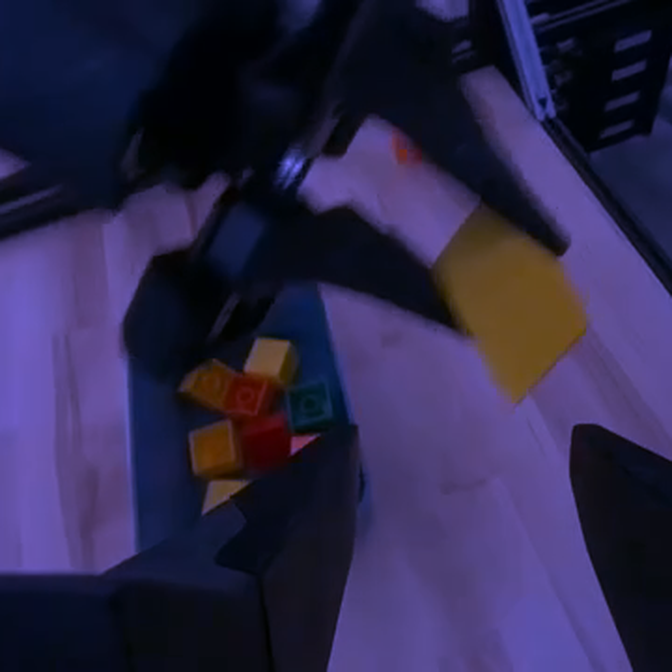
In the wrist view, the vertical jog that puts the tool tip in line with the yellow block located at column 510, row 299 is 0.012 m up.
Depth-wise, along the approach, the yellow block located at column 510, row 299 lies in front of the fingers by 0.057 m.
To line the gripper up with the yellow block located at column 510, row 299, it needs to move 0.015 m right.
